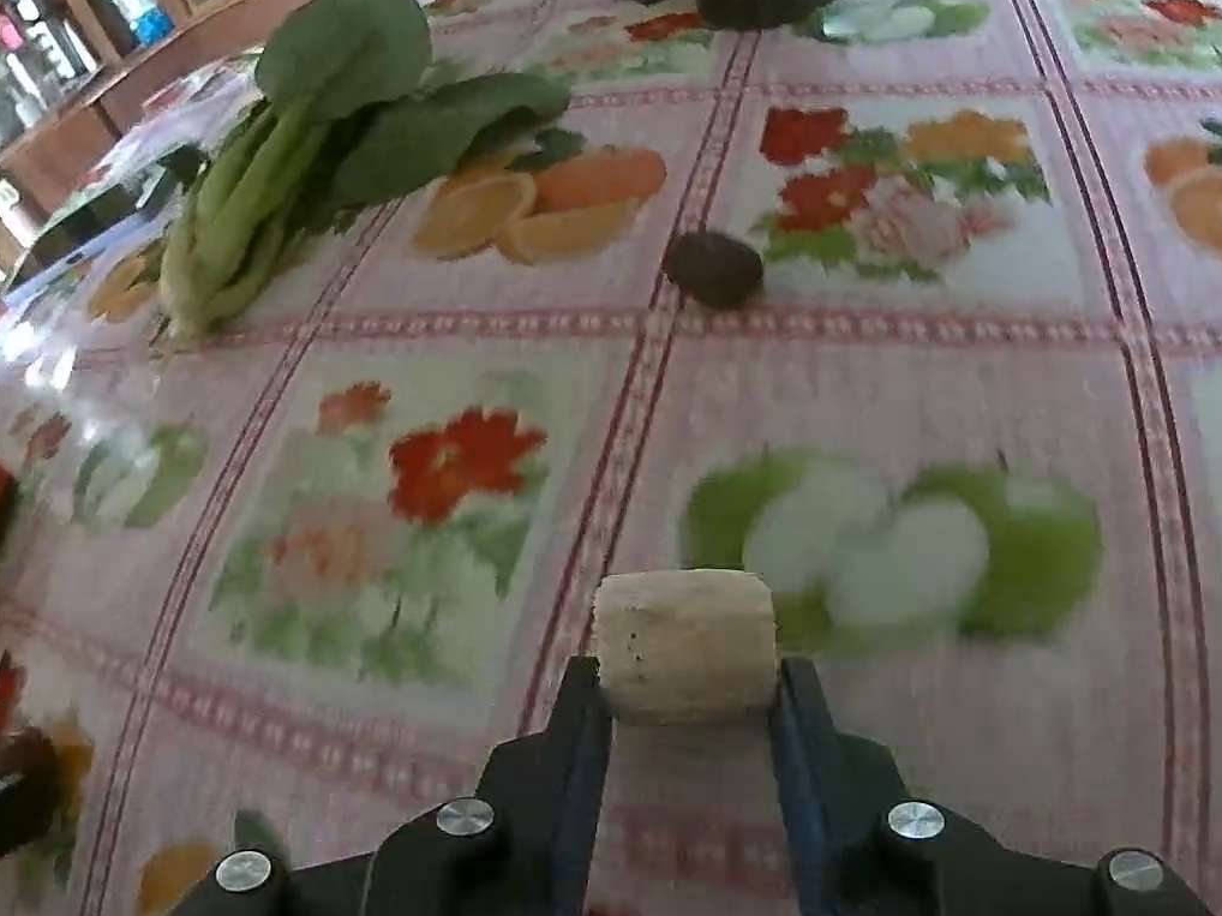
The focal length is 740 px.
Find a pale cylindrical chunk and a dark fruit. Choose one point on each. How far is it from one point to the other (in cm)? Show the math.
Pale cylindrical chunk: pixel (683, 663), depth ≈ 11.2 cm
Dark fruit: pixel (712, 269), depth ≈ 17.4 cm
Gap across the image ≈ 8.1 cm
Depth gap = 17.4 - 11.2 = 6.2 cm
Distance = sqrt(gap across the image^2 + depth gap^2) = sqrt(8.1^2 + 6.2^2) = 10.2 cm
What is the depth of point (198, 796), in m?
0.14
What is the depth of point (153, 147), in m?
0.41
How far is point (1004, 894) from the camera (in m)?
0.06
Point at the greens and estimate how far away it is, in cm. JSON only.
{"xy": [325, 132], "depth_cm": 26.2}
